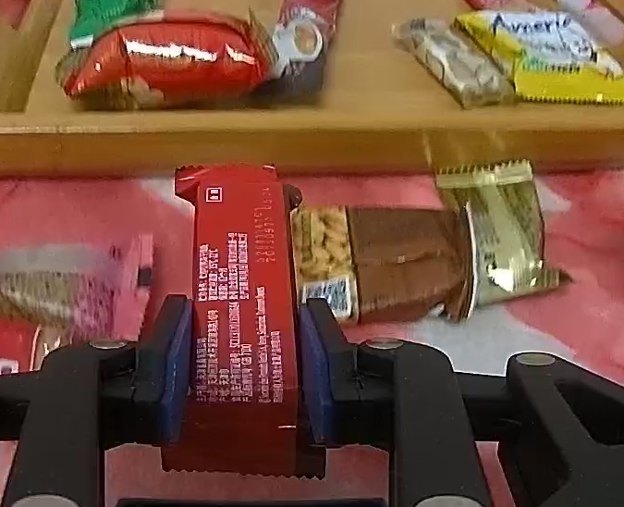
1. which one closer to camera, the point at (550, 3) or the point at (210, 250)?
The nearer to the camera, of the point at (550, 3) and the point at (210, 250), is the point at (210, 250).
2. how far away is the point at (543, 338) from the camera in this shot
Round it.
The distance from the camera to the point at (543, 338) is 10 inches.
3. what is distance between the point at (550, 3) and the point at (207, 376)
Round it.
Between the point at (550, 3) and the point at (207, 376), the distance is 16 inches.
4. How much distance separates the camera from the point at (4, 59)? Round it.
Measured from the camera, the point at (4, 59) is 12 inches away.
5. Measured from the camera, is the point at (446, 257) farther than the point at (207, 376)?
yes
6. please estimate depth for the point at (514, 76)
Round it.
The distance from the camera to the point at (514, 76) is 13 inches.
